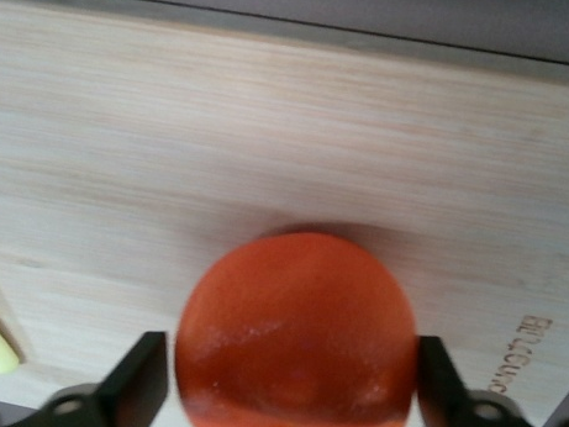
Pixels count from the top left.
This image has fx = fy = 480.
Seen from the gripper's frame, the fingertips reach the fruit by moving 4 mm to the right, 28 mm up and 42 mm back.
